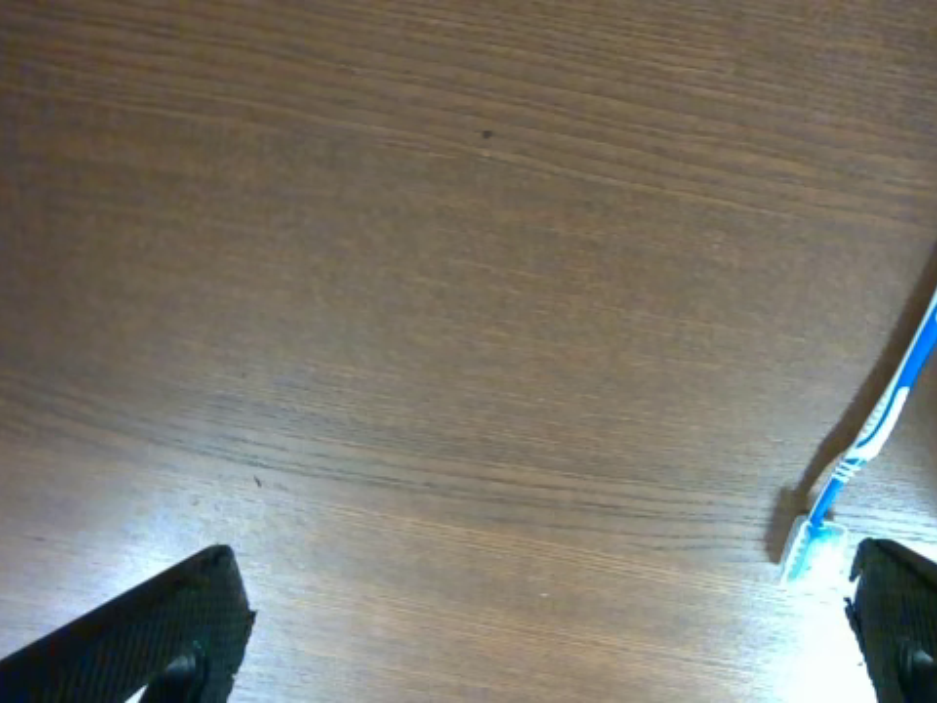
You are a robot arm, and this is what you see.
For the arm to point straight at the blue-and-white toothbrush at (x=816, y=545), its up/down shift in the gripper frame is 0.145 m down.
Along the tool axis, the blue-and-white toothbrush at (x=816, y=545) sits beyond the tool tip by 0.163 m.
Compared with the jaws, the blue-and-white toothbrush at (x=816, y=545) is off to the right.
